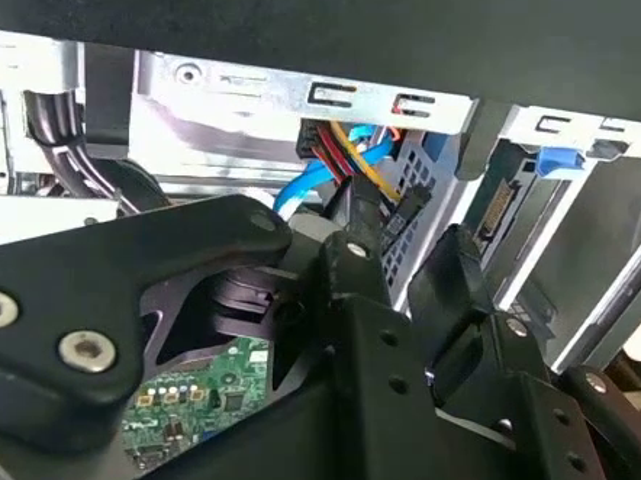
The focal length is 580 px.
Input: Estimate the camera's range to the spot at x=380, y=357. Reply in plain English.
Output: The depth of the spot at x=380, y=357 is 0.083 m.
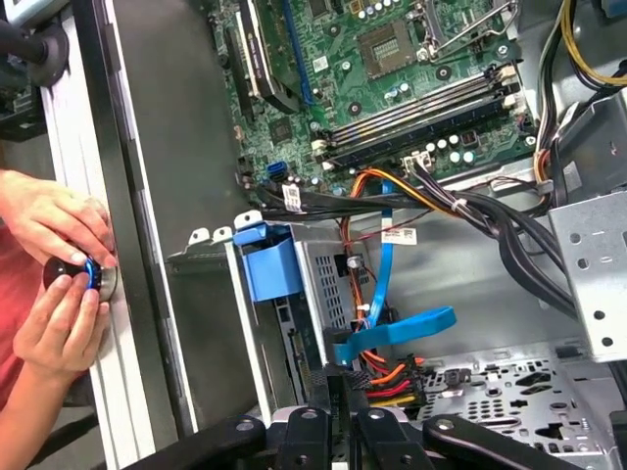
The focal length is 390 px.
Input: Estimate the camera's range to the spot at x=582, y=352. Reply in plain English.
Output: The depth of the spot at x=582, y=352 is 0.277 m.
